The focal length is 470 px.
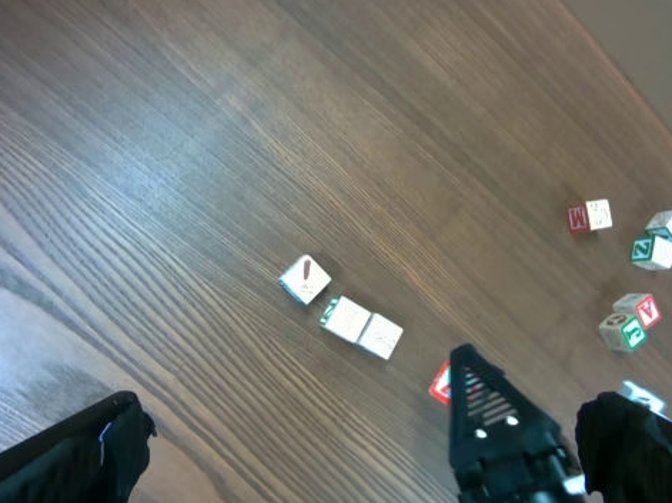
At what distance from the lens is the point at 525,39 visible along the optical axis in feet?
1.631

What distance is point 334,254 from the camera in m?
0.424

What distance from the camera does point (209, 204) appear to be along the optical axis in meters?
0.401

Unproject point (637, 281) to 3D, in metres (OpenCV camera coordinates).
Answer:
(0.348, 0.035, 0.507)

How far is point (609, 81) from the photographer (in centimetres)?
52.2

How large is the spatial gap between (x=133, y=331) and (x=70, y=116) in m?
0.178

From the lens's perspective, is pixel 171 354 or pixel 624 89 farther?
pixel 624 89

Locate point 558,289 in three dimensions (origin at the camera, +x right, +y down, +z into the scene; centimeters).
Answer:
(24.0, 4.1, 48.0)

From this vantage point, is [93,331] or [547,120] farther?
[547,120]

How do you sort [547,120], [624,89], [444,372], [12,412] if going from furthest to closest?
1. [624,89]
2. [547,120]
3. [444,372]
4. [12,412]

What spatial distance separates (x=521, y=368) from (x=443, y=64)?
323 mm

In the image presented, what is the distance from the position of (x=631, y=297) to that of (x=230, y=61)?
48.0 centimetres

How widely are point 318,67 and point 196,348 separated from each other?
0.275 m

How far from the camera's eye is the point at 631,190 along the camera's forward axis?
516mm

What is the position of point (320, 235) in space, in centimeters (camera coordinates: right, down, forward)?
(-1.3, -1.4, 42.2)

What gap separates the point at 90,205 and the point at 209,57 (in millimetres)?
160

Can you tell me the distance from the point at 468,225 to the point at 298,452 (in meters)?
0.266

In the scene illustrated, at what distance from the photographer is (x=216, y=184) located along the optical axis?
1.326 feet

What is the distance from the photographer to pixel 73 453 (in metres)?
0.076

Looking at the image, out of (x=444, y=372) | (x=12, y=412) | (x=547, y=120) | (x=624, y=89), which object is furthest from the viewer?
(x=624, y=89)

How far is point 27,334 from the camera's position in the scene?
36.3cm

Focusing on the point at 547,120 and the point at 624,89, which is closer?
the point at 547,120

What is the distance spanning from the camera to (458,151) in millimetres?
464
